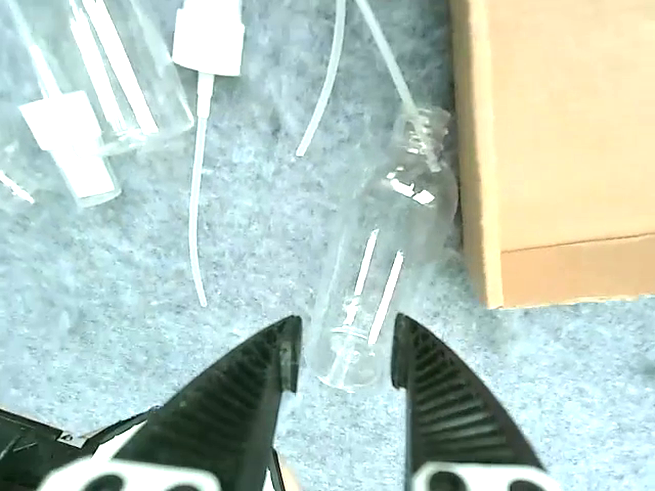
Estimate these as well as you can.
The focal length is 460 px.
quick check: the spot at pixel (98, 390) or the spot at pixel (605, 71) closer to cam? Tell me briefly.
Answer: The spot at pixel (605, 71) sits closer.
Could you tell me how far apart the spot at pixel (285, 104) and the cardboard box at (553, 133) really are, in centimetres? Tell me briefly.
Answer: They're about 10.5 cm apart.
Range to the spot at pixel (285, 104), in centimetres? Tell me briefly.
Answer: Its depth is about 18.2 cm.
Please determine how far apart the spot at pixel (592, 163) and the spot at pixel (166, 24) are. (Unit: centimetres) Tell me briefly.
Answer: It comes to 17.2 cm.
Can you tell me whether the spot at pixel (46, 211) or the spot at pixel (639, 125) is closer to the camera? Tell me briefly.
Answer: Going with the spot at pixel (639, 125).
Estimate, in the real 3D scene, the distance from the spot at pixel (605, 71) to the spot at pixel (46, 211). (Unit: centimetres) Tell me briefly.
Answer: The distance is about 23.5 cm.
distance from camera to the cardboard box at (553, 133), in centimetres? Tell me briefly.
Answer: Maybe 18.1 cm.
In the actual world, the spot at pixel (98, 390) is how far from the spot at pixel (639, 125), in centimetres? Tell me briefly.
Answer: 28.1 cm or so.
